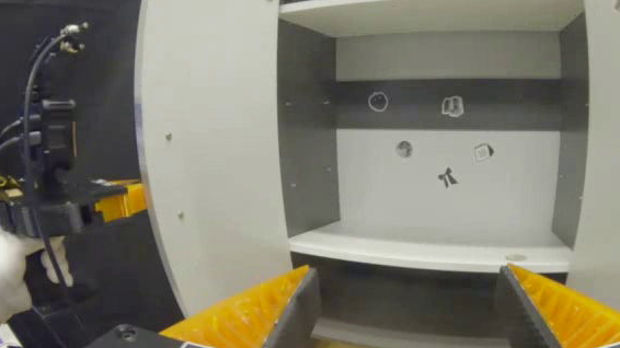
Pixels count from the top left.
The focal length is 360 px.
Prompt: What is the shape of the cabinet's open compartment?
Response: Roughly rectangular

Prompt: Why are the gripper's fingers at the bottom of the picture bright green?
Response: They aren't green; the fingers are orange and dark grey.

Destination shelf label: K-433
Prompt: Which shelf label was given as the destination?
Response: K-433

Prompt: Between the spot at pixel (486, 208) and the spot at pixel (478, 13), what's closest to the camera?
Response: spot at pixel (478, 13)

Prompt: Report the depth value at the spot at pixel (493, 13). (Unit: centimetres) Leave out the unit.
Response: 45.8

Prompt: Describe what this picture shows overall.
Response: A gripper is facing a white and dark grey cabinet with an open shelf compartment. A few small stickers or markings are on the compartment's back panel, and part of some dark robotic equipment with cables is visible on the left.

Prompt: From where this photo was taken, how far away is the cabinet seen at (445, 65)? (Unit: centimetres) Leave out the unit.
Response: 67.1

